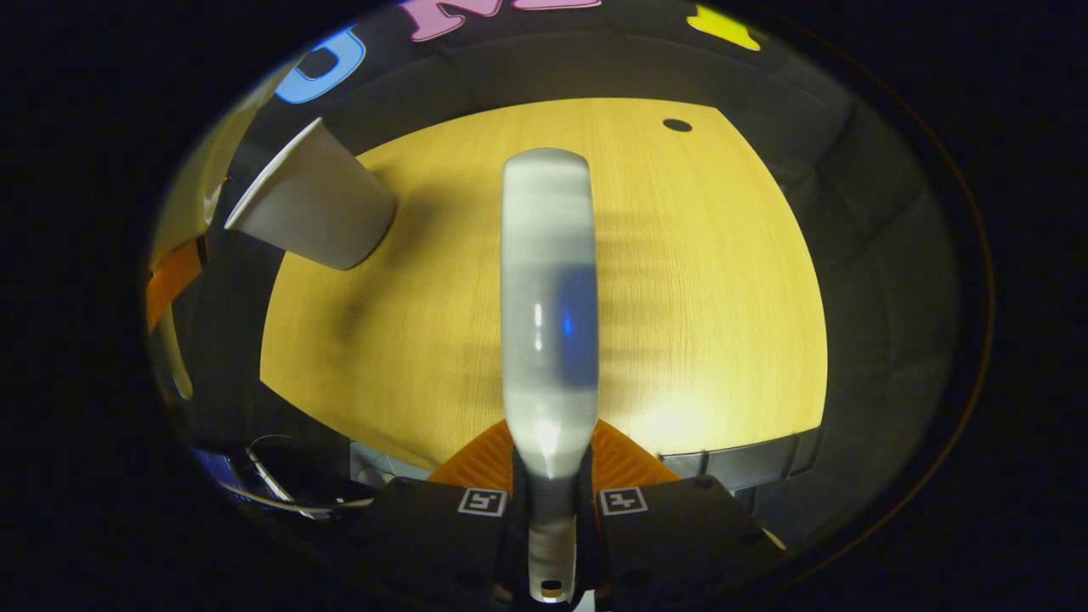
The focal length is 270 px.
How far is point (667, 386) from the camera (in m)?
0.247
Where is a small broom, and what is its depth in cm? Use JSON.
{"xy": [549, 297], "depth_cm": 9.3}
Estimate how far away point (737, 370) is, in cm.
23.4
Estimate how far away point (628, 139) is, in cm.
32.4
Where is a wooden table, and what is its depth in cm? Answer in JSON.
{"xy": [722, 297], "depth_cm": 25.4}
